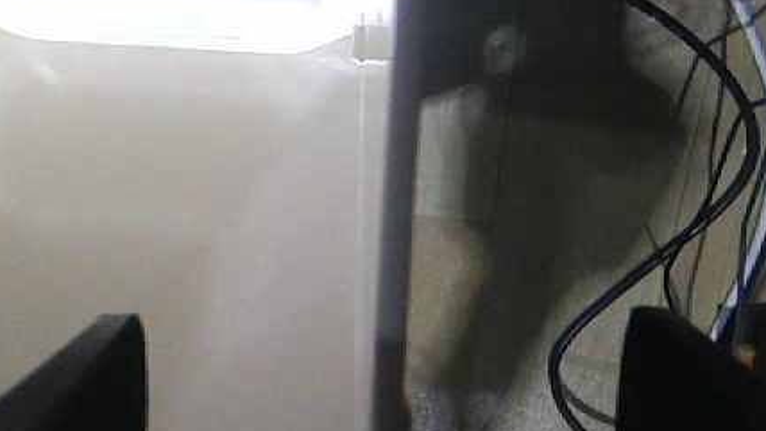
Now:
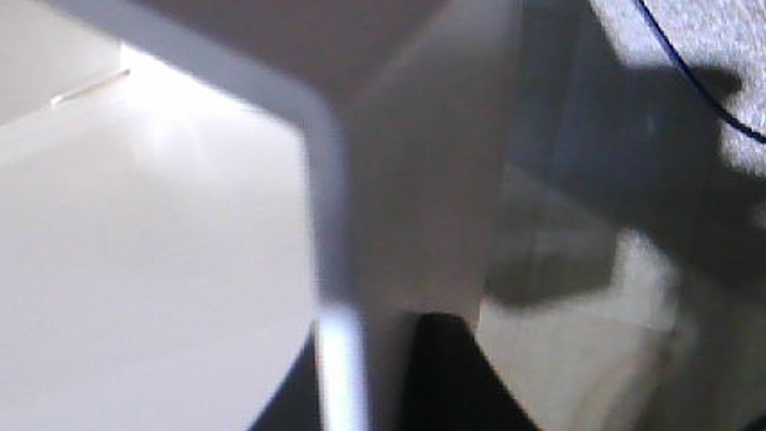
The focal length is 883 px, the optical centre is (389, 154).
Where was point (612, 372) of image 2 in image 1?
[430, 274]
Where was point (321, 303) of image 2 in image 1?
moved
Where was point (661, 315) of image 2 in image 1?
[480, 202]
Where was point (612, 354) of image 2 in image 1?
[428, 254]
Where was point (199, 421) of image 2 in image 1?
out of view
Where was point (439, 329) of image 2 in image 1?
on the gripper
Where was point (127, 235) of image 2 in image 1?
out of view
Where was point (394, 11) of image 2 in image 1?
out of view
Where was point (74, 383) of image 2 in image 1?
out of view
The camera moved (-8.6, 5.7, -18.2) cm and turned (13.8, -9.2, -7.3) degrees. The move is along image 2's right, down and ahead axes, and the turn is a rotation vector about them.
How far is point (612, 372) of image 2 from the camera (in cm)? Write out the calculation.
Match in image 1: (430, 274)
Lens distortion: small
Corrected for the turn = (430, 274) rotated by (-13.8, 9.2, 7.3) degrees = (551, 522)
Parallax in y = 522 - 372 = 150 px
Pixels from centre = 522 - 154 = 368 px
Depth = (focal length * move down - pixels from centre * move ahead) / parallax = (883 * 5.7 - 368 * (-18.2)) / 150 = (5033.1 - (-6697.6)) / 150 = 11730.7 / 150 = 78.2 cm
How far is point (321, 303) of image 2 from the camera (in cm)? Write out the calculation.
Match in image 1: it moved, so can't triangulate
Depth by eye: about 8.6 cm
